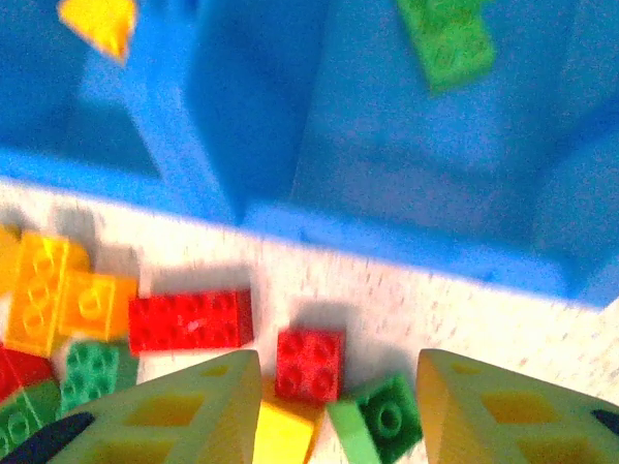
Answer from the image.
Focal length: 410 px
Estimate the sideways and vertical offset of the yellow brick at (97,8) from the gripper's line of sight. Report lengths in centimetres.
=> Move the gripper 13.0 cm left and 7.9 cm up.
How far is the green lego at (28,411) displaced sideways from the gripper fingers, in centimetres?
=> 17.0 cm left to line up with the green lego at (28,411).
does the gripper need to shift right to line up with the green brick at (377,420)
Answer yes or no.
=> Yes.
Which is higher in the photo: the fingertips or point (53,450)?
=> The fingertips are higher in the photo.
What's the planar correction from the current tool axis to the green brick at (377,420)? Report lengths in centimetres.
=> In gripper coordinates, pointing the fingers straight at the green brick at (377,420) calls for a shift of 1.9 cm right and 9.3 cm down.
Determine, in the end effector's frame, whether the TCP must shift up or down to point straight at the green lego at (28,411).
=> For pointing at the green lego at (28,411), the required vertical shift in the end effector's frame is down.
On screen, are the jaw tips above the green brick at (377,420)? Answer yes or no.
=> Yes.
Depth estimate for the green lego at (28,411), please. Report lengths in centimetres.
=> It's about 22.2 cm away.
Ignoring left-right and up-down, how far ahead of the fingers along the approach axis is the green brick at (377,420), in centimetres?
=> The green brick at (377,420): 5.8 cm.
